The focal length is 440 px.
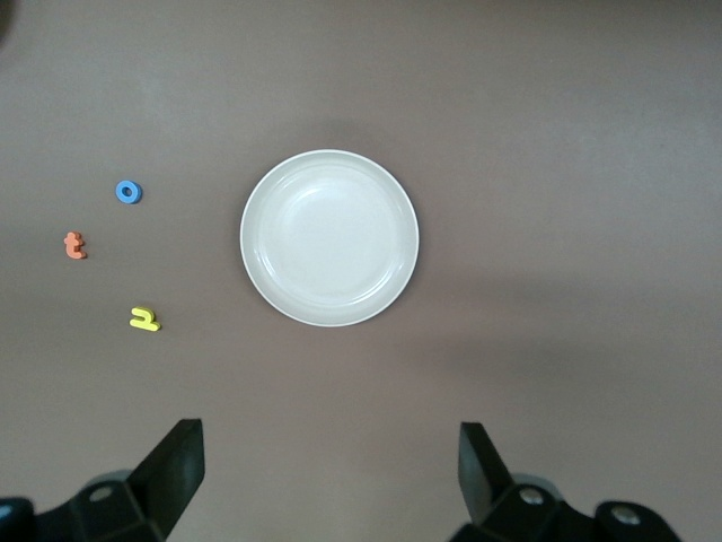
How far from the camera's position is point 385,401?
552 mm

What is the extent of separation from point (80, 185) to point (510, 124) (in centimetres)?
49.1

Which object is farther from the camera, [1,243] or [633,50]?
[1,243]

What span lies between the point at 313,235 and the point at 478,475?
40.4 cm

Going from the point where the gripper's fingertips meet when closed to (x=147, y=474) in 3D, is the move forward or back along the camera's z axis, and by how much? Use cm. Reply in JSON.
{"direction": "back", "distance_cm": 4.9}

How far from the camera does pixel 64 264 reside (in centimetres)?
51.4

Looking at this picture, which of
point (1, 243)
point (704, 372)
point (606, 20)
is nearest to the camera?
point (606, 20)

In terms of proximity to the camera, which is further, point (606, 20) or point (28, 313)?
point (28, 313)

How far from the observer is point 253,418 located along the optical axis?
55.8cm

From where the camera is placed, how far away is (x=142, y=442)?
0.565m

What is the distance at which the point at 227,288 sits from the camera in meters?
0.521

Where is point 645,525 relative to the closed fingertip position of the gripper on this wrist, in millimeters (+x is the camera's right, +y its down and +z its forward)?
(71, -6, -72)

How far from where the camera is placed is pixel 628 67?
469mm

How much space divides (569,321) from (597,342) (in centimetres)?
4.7

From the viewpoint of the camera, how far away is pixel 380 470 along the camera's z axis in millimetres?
573

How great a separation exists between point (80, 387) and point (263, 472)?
0.257m

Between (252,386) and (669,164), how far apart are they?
55.9cm

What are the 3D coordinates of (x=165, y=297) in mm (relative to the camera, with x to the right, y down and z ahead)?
(-239, 30, 523)

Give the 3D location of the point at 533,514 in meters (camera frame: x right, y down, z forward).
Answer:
(0.038, 0.055, 0.098)

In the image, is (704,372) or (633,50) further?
(704,372)

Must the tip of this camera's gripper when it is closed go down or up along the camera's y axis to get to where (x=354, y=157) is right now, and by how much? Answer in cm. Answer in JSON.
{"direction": "up", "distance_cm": 18.3}

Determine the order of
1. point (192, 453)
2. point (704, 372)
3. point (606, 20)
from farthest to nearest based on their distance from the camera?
point (704, 372), point (606, 20), point (192, 453)

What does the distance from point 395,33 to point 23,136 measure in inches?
16.82

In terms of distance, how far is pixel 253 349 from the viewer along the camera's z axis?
538mm

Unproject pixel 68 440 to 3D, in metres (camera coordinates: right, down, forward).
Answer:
(-0.386, 0.220, 0.565)

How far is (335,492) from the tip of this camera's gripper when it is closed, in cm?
47.8

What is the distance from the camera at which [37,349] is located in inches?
21.17
